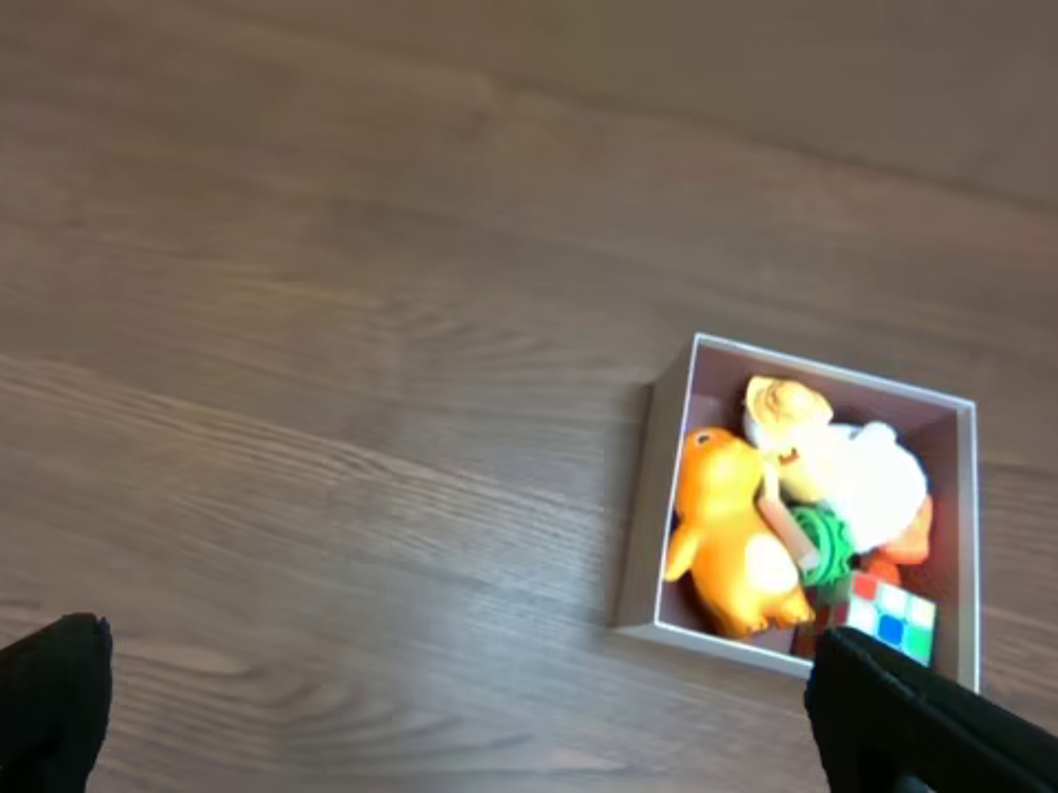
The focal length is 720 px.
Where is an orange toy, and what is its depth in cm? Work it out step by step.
Position in the image: (724, 547)
Edge pixels: (686, 436), (751, 633)
Size in pixels = √((751 - 686)² + (633 - 436)²) = 207 px
Physical size ≈ 13.0 cm
Depth = focal length × physical size / size in pixels = 720 × 13.0 / 207 = 45.2 cm
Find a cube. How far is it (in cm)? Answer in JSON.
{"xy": [862, 604], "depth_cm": 45.0}
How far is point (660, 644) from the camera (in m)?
0.493
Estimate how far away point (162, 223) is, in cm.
58.2
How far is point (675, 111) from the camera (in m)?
0.658
